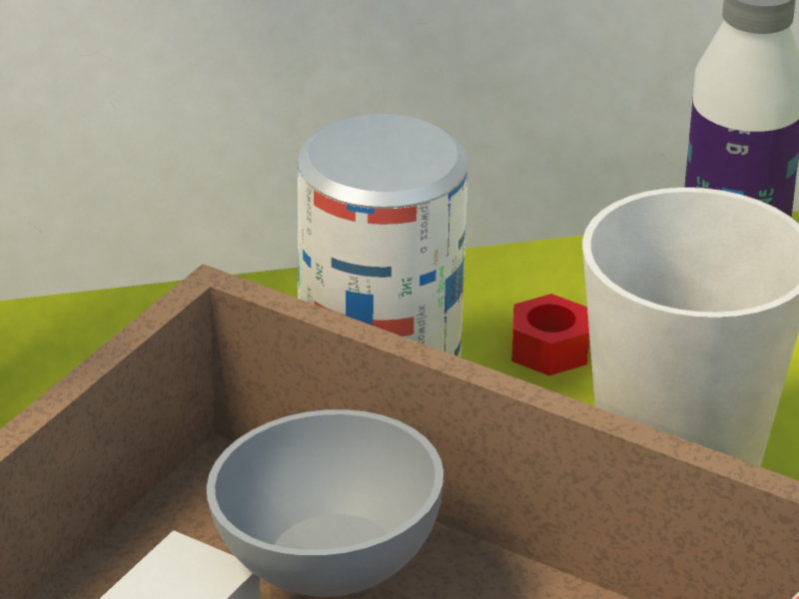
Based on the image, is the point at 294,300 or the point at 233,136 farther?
the point at 233,136

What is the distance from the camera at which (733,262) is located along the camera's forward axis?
103.4 cm

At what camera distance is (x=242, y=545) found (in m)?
0.924

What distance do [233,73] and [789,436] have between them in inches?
18.96

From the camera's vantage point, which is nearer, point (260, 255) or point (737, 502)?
point (737, 502)

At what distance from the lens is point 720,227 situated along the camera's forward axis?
3.378 feet

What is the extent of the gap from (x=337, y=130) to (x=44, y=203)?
466mm

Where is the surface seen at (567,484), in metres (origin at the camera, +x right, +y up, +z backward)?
(0.062, -0.069, -0.974)

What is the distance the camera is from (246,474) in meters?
0.972

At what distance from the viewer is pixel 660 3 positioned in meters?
1.482

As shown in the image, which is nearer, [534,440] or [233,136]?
[534,440]

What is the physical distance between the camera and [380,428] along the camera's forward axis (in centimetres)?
97.6

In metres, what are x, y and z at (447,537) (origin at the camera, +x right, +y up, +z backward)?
(0.019, -0.092, -1.014)

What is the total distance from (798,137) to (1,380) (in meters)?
0.355

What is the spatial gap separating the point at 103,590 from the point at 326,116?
0.537 m

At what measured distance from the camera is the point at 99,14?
140.6 centimetres

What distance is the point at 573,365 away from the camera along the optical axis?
1.110 metres
